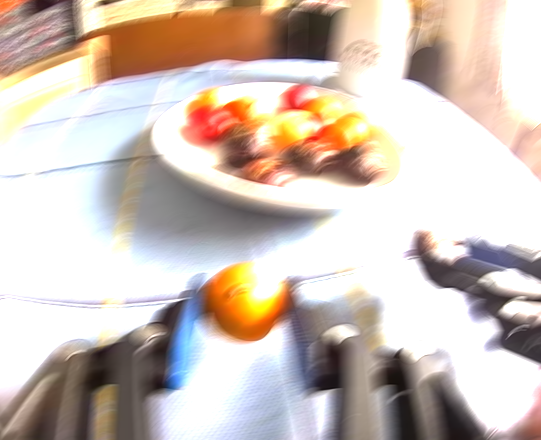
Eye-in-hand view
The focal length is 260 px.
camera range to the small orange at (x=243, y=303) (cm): 10.1
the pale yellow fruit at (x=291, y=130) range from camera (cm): 24.2
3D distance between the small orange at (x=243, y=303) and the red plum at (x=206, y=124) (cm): 19.2
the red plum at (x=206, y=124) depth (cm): 23.7
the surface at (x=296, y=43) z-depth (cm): 102.6
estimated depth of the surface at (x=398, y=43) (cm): 36.2
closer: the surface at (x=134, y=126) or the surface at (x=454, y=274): surface at (x=454, y=274)
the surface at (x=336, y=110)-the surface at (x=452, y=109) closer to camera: surface at (x=336, y=110)
